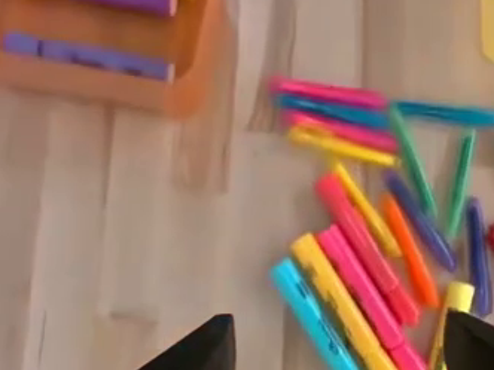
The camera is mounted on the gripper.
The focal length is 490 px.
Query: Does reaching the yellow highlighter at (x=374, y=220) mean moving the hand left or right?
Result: Relative to the gripper, the yellow highlighter at (x=374, y=220) is on the right.
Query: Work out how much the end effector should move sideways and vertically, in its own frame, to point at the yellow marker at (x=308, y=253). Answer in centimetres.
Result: To center the yellow marker at (x=308, y=253) on the tool axis, the gripper moves 0.7 cm left and 5.9 cm down.
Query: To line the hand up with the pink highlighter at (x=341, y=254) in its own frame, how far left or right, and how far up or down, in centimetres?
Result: To line the gripper up with the pink highlighter at (x=341, y=254) in its own frame, it should move 1.6 cm right and 6.1 cm down.
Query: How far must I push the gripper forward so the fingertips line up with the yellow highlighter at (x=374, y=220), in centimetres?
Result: In the gripper's forward direction, the gap from the tips to the yellow highlighter at (x=374, y=220) measures 23.9 cm.
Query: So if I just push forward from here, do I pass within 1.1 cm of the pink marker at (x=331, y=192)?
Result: No.
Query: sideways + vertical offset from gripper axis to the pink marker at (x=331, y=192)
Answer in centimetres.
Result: Aligning the claw with the pink marker at (x=331, y=192) in the end effector's frame takes 0.9 cm right and 2.2 cm down.
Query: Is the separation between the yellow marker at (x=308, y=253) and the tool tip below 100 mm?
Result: No.
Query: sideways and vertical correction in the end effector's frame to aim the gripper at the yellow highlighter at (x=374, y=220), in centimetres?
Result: To line the gripper up with the yellow highlighter at (x=374, y=220) in its own frame, it should move 4.0 cm right and 4.3 cm down.
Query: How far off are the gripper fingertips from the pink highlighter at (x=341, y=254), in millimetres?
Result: Measured at the fingertips, my distance to the pink highlighter at (x=341, y=254) is 228 mm.
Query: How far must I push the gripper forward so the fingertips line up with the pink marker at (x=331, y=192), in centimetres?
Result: Along where the gripper points, the separation between its tips and the pink marker at (x=331, y=192) is 24.1 cm.
